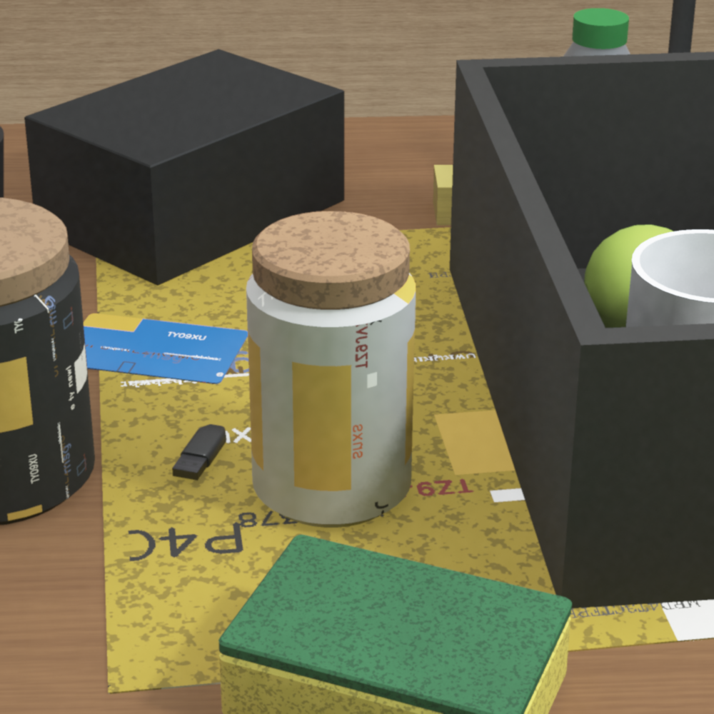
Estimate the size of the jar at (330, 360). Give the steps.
Physical size ≈ 13.2 cm
Edges: (330, 211), (330, 527)
Size in pixels = 527 - 211 = 316 px
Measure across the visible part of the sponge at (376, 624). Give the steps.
Physical size ≈ 12.4 cm
Edges: (229, 624), (570, 624)
Size in pixels = 570 - 229 = 341 px
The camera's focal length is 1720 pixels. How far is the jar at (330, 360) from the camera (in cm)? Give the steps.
Distance = focal length · physical size / size in pixels = 1720 · 13.2 / 316 = 71.8 cm
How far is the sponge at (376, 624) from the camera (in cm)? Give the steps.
Distance = focal length · physical size / size in pixels = 1720 · 12.4 / 341 = 62.5 cm
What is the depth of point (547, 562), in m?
0.706
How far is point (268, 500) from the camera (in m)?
0.733
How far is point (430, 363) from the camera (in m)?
0.853
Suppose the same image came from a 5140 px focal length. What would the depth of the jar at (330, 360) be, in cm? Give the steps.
Distance = focal length · physical size / size in pixels = 5140 · 13.2 / 316 = 214.7 cm
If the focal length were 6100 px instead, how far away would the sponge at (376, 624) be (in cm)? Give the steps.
Distance = focal length · physical size / size in pixels = 6100 · 12.4 / 341 = 221.8 cm
